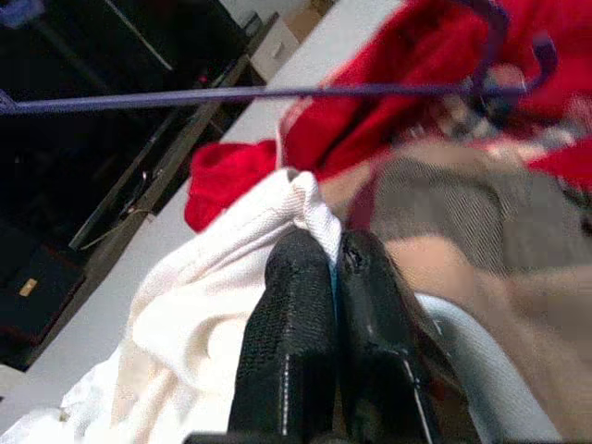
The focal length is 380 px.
What is the depth value of the spot at (x=430, y=285) in centimeters? around 9.1 cm
What's the distance to the spot at (x=429, y=283) from the camera position in centimeters? around 9.2 cm
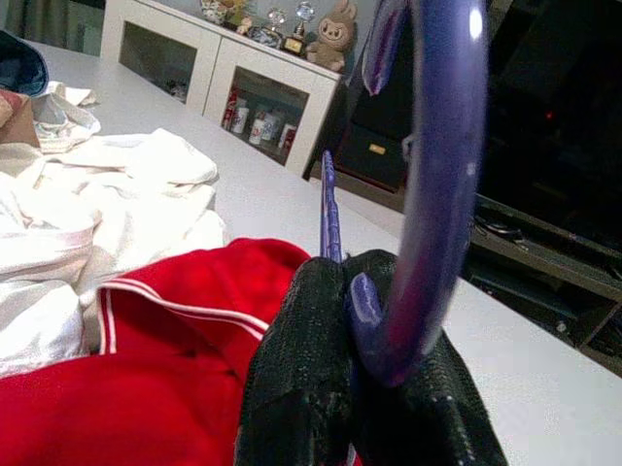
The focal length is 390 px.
What is the depth value of the spot at (x=62, y=113) in centimeters? around 50.3 cm
What's the distance to the spot at (x=115, y=384) from the camera position in centimeters? around 16.5 cm
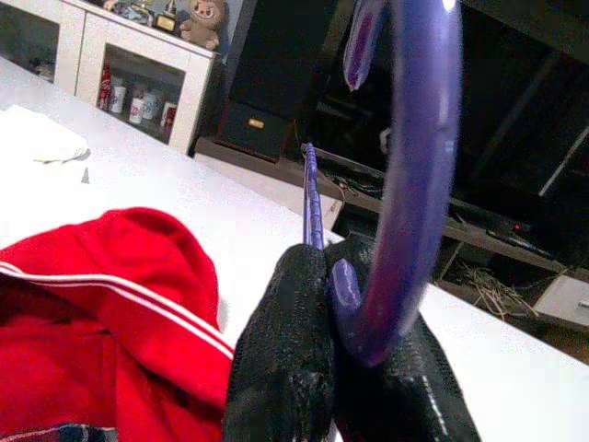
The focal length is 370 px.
What is the depth value of the spot at (x=44, y=316) in centimeters? around 23.5 cm
What's the distance to the spot at (x=435, y=120) from the camera position in centimeters? around 6.1 cm
